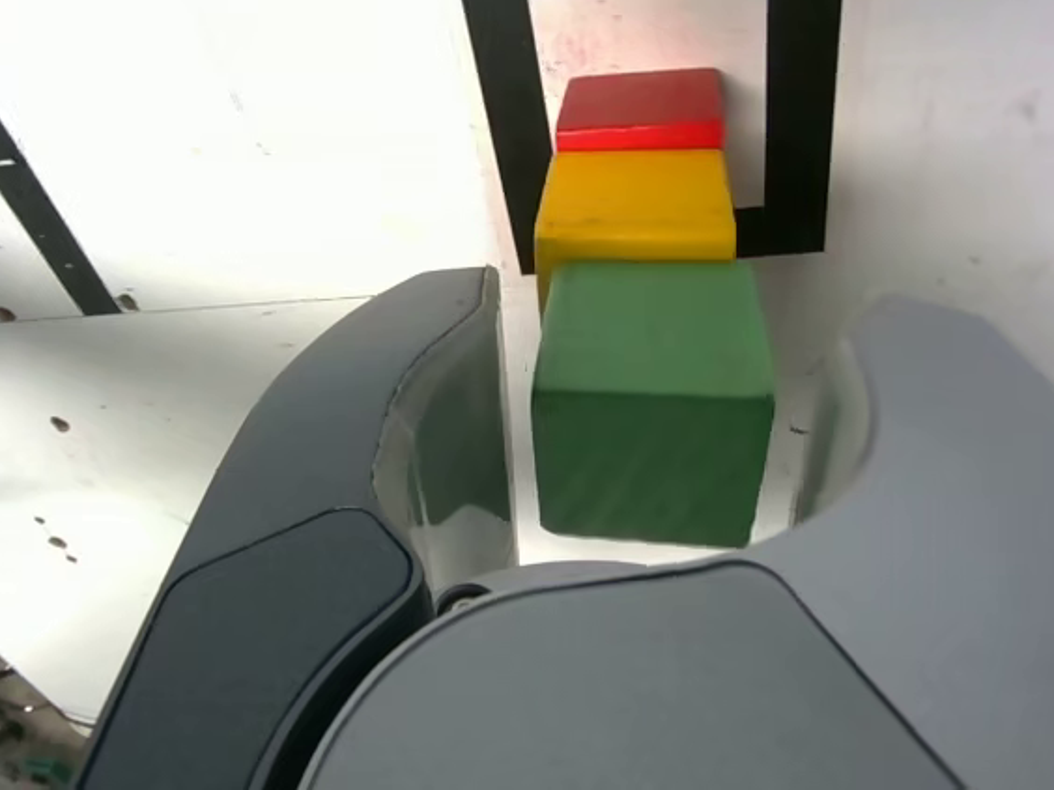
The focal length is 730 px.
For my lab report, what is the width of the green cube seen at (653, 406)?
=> Roughly 3.8 centimeters.
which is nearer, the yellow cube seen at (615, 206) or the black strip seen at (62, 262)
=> Closer: the yellow cube
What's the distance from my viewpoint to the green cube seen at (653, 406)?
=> Roughly 11.8 centimeters from the viewpoint.
